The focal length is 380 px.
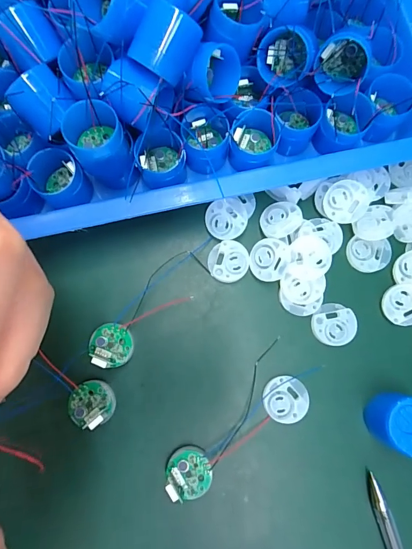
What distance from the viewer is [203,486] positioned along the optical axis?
20.6 centimetres

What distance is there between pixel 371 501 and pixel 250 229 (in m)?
0.170

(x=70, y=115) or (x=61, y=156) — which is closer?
(x=70, y=115)

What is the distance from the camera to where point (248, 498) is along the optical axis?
213 mm

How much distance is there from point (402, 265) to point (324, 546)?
0.549 feet

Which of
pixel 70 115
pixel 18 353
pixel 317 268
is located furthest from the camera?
pixel 317 268

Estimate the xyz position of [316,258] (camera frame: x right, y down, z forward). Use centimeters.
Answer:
(6.6, -0.9, 22.6)

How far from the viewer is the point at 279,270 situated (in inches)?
8.97

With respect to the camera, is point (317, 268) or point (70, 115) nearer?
point (70, 115)

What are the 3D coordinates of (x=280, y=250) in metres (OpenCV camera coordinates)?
(0.045, -0.015, 0.227)

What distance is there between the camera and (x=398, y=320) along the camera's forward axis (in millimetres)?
228

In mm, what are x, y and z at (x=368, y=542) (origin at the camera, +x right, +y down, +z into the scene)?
(89, 146, 205)

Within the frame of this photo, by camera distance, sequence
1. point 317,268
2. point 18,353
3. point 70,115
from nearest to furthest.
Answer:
point 18,353
point 70,115
point 317,268

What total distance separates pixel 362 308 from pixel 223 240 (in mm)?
97

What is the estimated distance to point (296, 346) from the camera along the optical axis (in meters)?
0.231

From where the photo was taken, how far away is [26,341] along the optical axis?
116 millimetres

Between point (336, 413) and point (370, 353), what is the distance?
4.2 centimetres

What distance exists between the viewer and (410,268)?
9.15 inches

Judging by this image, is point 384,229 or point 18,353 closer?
point 18,353

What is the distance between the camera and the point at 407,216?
23.0cm

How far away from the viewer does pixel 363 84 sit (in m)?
0.237

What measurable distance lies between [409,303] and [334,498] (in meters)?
0.121
